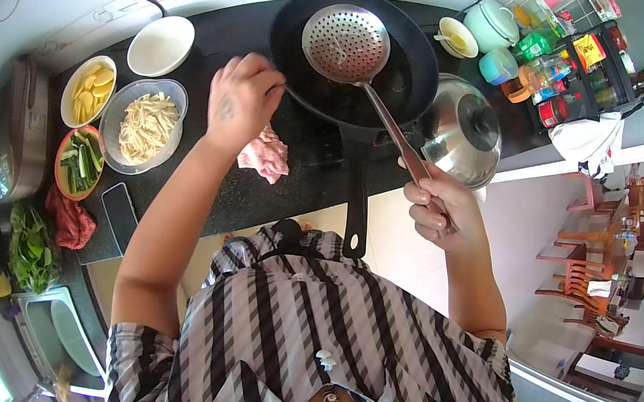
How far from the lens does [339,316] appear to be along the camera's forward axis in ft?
0.732

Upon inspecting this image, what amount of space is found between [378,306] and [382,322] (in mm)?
18

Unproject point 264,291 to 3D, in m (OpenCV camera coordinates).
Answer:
(-0.053, 0.084, 0.226)

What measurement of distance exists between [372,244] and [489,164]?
83.2 centimetres

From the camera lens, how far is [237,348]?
176mm

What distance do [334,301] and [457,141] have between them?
57.5cm

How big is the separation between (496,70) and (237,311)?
90.8cm

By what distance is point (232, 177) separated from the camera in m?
0.522

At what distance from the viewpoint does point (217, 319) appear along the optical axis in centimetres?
19.4

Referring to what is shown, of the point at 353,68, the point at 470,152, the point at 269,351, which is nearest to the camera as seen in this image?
the point at 269,351

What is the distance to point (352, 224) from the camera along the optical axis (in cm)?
38.4

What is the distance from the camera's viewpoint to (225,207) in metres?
0.515

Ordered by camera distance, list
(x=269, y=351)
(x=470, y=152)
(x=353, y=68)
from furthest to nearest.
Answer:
1. (x=470, y=152)
2. (x=353, y=68)
3. (x=269, y=351)

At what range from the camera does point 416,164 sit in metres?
0.316

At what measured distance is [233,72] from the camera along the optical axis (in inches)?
10.49

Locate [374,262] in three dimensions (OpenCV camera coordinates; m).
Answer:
(0.297, 0.348, 1.421)

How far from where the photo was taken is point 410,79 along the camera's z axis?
52.1 centimetres

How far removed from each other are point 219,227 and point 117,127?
13.01 inches

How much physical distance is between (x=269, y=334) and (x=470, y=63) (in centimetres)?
95.5

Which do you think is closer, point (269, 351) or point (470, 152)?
point (269, 351)

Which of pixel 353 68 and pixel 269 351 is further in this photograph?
pixel 353 68

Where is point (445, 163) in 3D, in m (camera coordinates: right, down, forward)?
(0.334, -0.100, 0.644)
